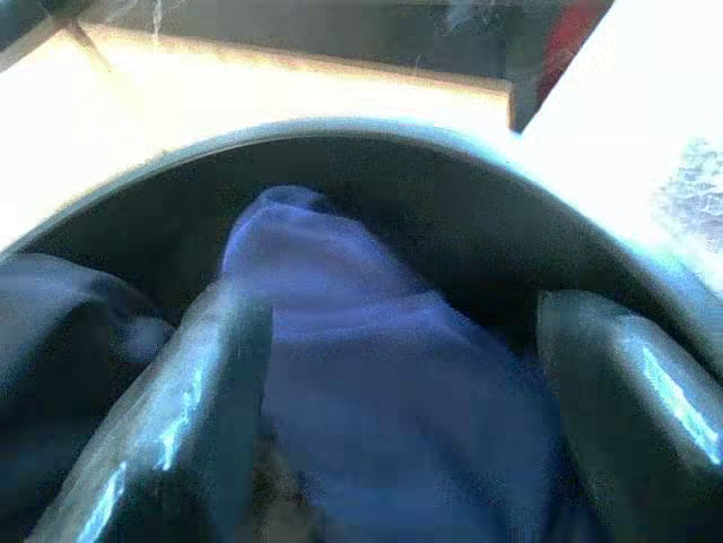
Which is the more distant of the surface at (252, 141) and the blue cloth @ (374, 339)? surface at (252, 141)
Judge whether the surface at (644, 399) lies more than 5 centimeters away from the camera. Yes.
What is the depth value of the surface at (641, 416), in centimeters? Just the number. 6.5
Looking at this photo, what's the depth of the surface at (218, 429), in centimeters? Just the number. 6.4
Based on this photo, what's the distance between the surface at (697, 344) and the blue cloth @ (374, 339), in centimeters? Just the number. 8.2
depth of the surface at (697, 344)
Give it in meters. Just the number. 0.082
